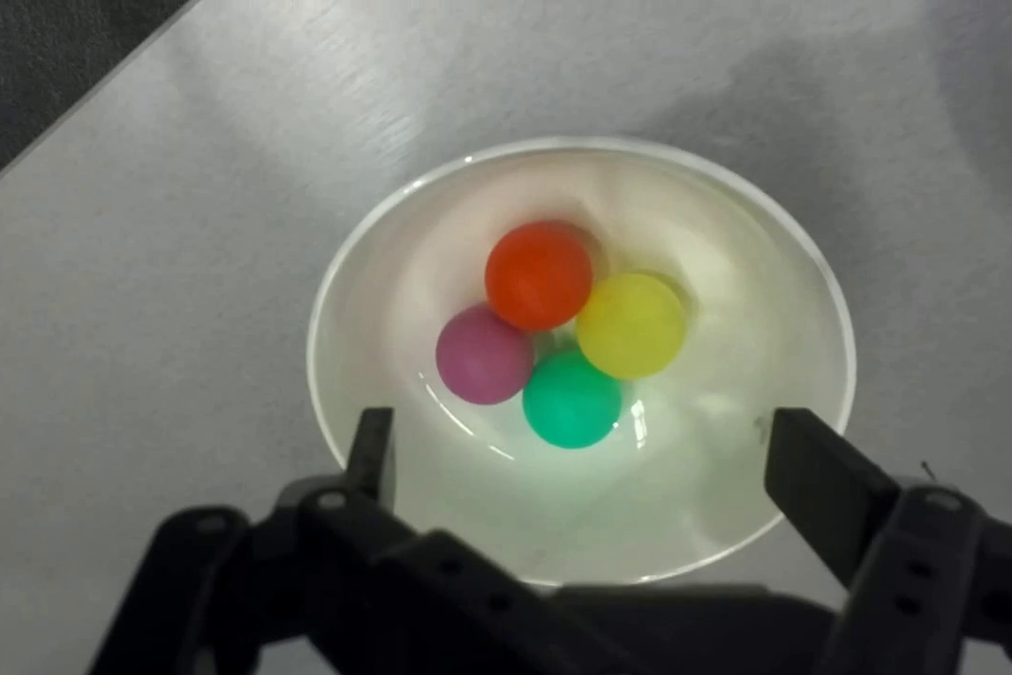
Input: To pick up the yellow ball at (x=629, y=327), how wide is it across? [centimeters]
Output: 3.8 cm
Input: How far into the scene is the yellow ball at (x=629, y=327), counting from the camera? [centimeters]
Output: 25.5 cm
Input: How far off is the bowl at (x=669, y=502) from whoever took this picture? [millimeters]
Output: 279 mm
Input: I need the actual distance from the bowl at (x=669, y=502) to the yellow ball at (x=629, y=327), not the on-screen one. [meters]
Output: 0.077 m
